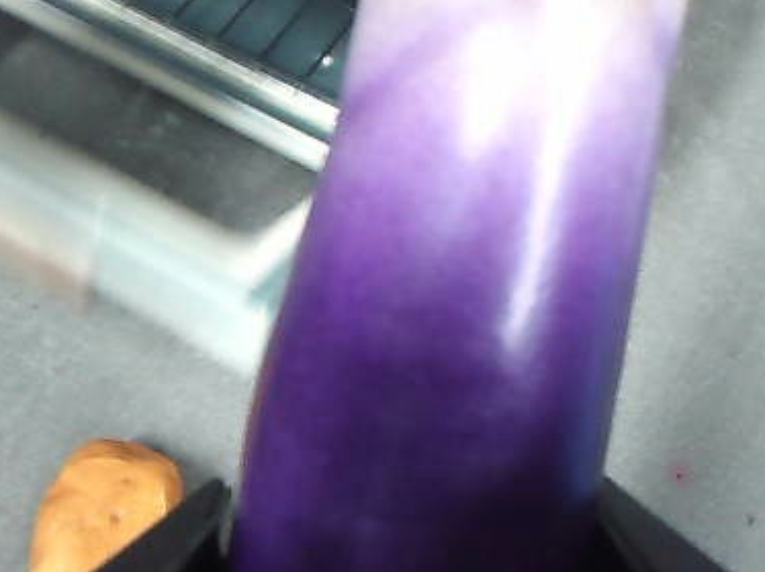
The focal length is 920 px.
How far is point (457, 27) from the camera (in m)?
0.087
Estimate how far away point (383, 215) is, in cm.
8.6
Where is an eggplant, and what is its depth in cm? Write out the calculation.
Location: (438, 378)
Edge pixels: (296, 264), (628, 313)
Size in the image = sqrt((628 - 296)^2 + (313 - 264)^2) = 336 px
True size ≈ 3.3 cm
Distance = focal length * true size / size in the image = 920 * 3.3 / 336 = 9.0 cm
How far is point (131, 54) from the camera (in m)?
0.518
